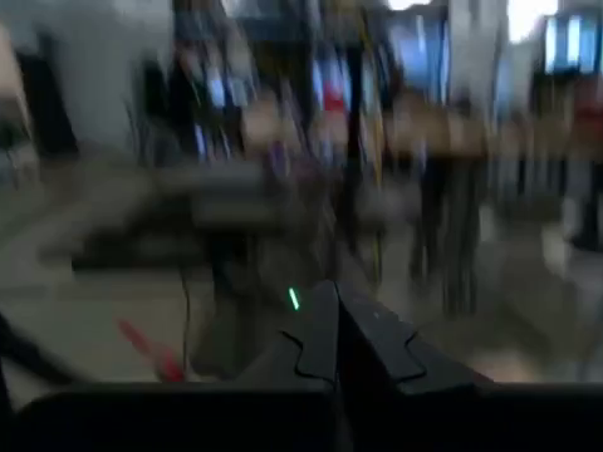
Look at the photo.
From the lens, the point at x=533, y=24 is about 9.6 ft away.
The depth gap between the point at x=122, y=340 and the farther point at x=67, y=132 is 6.0 ft.
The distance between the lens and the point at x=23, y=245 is 8.3 ft.
